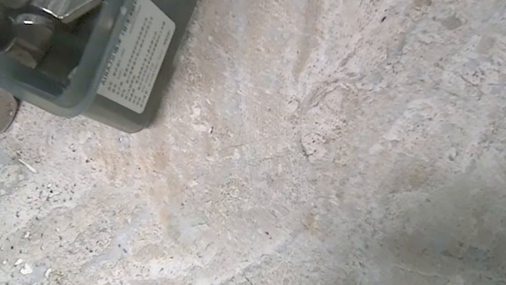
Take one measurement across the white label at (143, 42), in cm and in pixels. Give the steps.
Actual span ≈ 3.4 cm
Opposite edges: (120, 103), (157, 7)
Apparent span = √((157 − 120)² + (103 − 7)²) = 103 px
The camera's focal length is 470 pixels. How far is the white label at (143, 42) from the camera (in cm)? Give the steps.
Distance = focal length × actual span / apparent span = 470 × 3.4 / 103 = 15.5 cm
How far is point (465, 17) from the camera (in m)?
0.161
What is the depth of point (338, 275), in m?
0.160
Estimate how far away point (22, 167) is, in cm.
21.1
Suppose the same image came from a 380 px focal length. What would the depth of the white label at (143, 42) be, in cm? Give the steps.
Distance = focal length × actual span / apparent span = 380 × 3.4 / 103 = 12.5 cm
